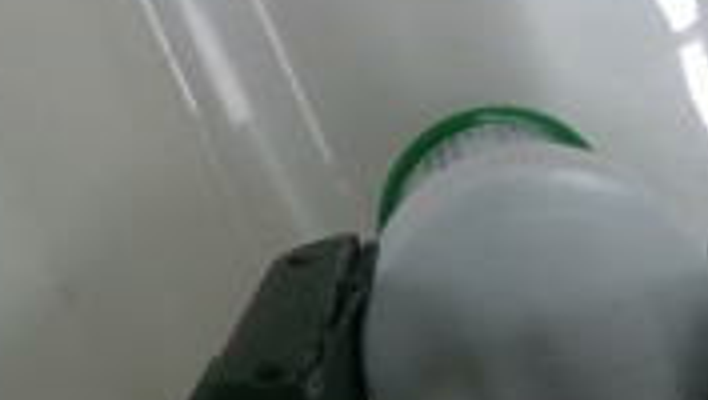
- depth of the surface at <2, 190>
- 18.1 cm
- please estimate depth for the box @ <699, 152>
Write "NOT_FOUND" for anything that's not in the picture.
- NOT_FOUND
- Compute the depth of the surface at <178, 354> in camera coordinates.
- 18.1 cm
